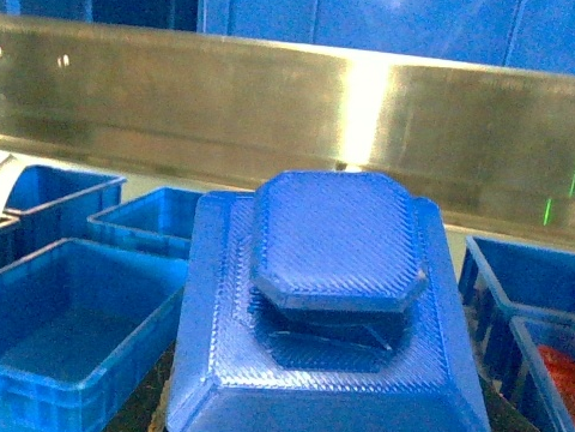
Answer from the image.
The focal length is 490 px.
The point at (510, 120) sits 28.9 cm from the camera.
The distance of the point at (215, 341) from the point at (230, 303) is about 0.6 cm.
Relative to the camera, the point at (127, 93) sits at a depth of 33.8 cm.
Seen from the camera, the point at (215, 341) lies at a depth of 6.6 cm.
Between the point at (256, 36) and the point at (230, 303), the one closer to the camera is the point at (230, 303).
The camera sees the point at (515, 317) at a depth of 88.4 cm.
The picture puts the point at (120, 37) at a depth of 32.5 cm.
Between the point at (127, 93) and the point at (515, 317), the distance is 80.5 cm.
